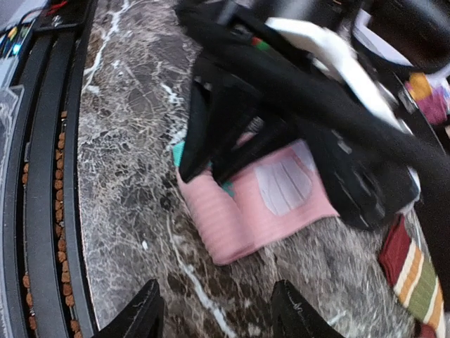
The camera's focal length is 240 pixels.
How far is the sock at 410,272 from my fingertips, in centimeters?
23.6cm

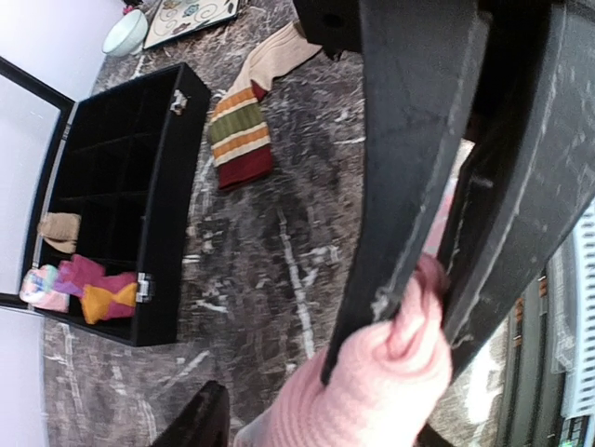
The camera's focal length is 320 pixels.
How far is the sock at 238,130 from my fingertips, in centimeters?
34.9cm

